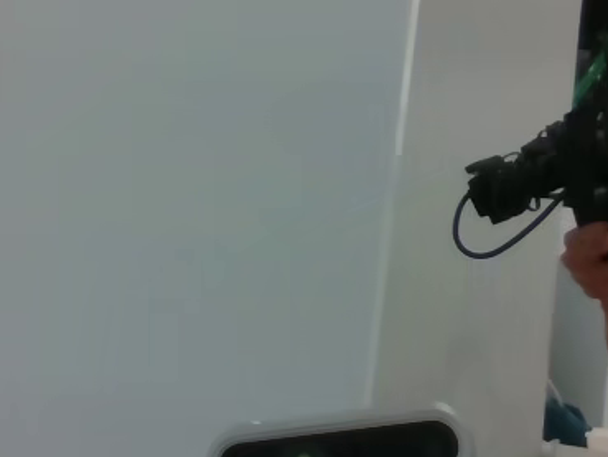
- Is the spot at pixel (442, 170) in excess of 3 metres from the lens?
- No.
- Can you tell how far the spot at pixel (513, 84) is from the camera? A rough figure will do.
- 1.9 metres.
- Tell me the distance from the camera to the spot at pixel (50, 55). A rough figure will do.
- 0.9 metres.
- What is the distance between the camera and the spot at pixel (35, 15)? A rough figure will do.
- 0.9 metres.
- Looking at this photo, what's the depth of the spot at pixel (595, 439)? A rough figure will do.
- 1.8 metres.
- Using depth, how far is the spot at pixel (513, 84) from the spot at pixel (50, 55)? A rough figure will do.
- 1.2 metres.
- Find the distance between the spot at pixel (467, 277) and the camera. A rough figure will do.
- 1.8 metres.
